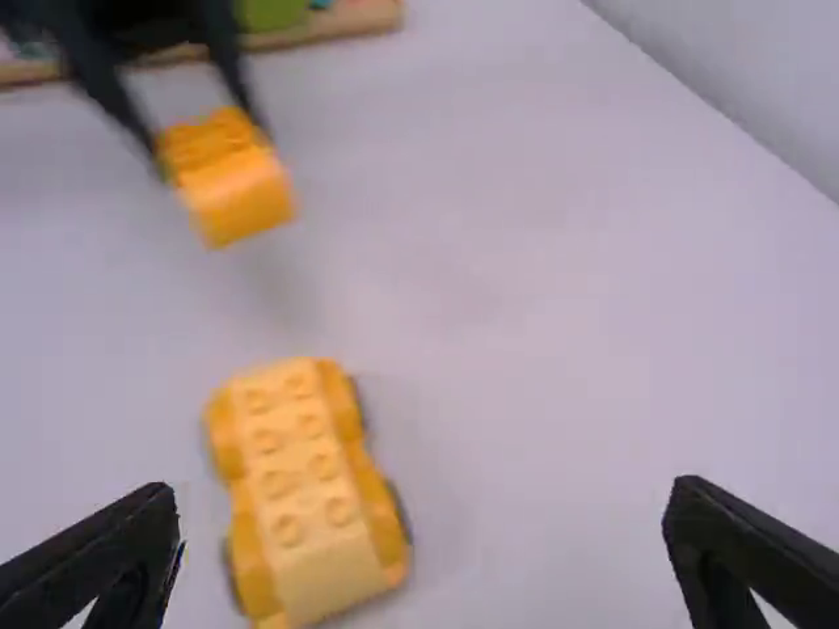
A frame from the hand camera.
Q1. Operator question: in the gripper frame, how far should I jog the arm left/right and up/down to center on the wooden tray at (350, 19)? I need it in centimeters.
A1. To line the gripper up with the wooden tray at (350, 19) in its own frame, it should move 6.2 centimeters left and 11.4 centimeters up.

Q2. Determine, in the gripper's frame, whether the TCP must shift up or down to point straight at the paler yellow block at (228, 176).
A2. In the tool frame, pointing straight at the paler yellow block at (228, 176) requires the gripper to move up.

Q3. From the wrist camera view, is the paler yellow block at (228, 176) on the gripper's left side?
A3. Yes.

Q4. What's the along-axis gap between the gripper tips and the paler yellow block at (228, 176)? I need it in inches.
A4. Roughly 4.2 inches ahead of the tips.

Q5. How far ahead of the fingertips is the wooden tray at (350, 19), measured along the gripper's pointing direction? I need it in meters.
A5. Estimated 0.425 meters.

